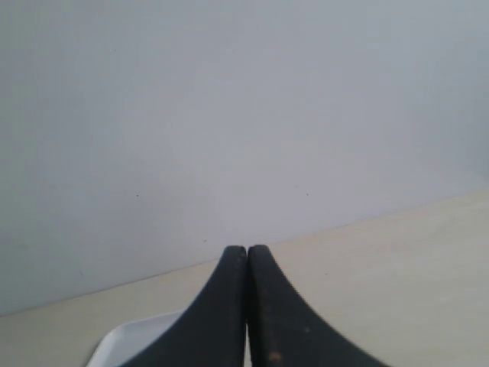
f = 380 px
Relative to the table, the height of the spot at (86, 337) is 0 mm.
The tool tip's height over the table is 256 mm.
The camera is 315 mm above the table.
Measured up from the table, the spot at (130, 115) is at 302 mm.
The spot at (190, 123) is 264 mm above the table.
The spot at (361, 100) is 225 mm above the table.
